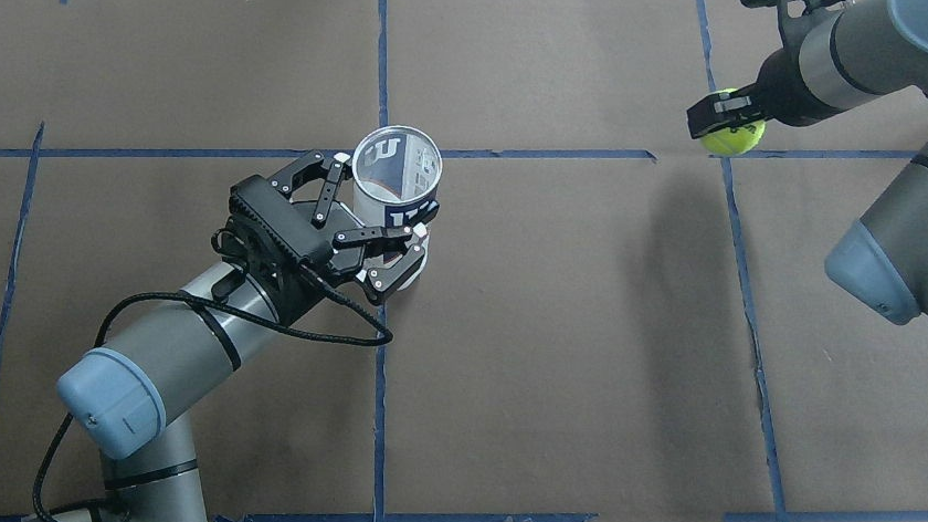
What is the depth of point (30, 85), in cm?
92.6
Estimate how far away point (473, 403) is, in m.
0.80
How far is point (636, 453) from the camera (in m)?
0.78
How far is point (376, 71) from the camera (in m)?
0.93
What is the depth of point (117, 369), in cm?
52.8
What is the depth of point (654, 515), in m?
0.76
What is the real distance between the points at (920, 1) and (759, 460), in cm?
46.6
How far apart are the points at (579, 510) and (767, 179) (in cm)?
43.6
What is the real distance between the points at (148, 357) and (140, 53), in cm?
53.1
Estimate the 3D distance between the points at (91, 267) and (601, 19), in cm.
67.9
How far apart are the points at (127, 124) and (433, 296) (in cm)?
41.3
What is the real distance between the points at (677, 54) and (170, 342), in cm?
70.9
